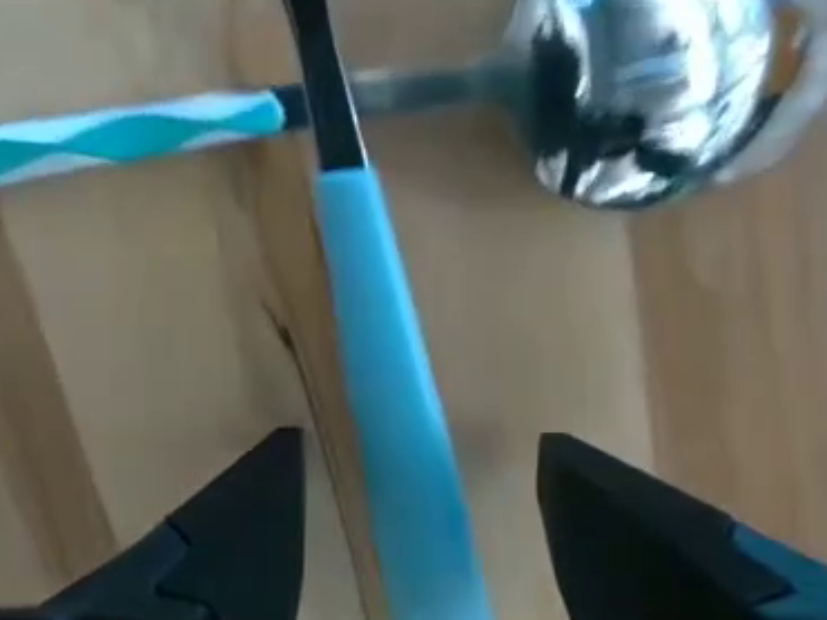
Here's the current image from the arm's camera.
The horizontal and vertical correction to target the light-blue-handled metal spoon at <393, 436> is 8 mm left and 7 mm up.
